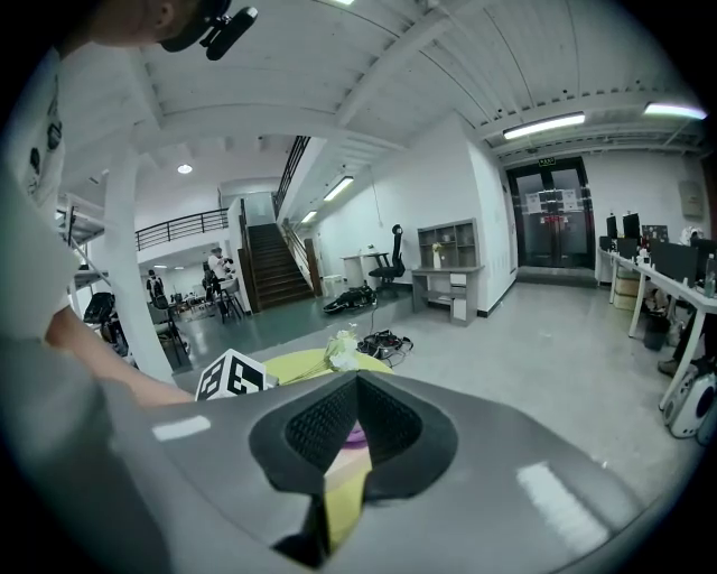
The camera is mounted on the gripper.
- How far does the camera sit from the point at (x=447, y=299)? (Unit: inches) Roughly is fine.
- 89 inches.
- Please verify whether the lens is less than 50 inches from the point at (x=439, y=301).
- No.
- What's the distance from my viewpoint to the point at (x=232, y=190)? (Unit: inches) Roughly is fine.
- 212 inches.
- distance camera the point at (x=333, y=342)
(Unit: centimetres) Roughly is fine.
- 51 centimetres.
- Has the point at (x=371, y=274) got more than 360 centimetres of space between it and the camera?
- No.
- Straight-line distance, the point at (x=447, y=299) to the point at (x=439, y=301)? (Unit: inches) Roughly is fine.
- 16 inches.
